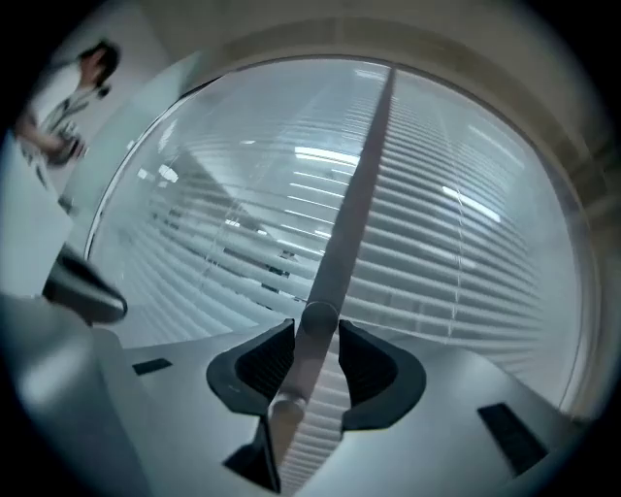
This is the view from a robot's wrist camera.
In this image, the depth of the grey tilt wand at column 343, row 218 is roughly 14.3 cm.
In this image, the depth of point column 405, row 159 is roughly 16.8 cm.
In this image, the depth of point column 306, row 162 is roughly 20.1 cm.
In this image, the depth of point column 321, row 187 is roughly 18.1 cm.
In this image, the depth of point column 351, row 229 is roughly 13.8 cm.
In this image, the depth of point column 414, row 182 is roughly 15.6 cm.
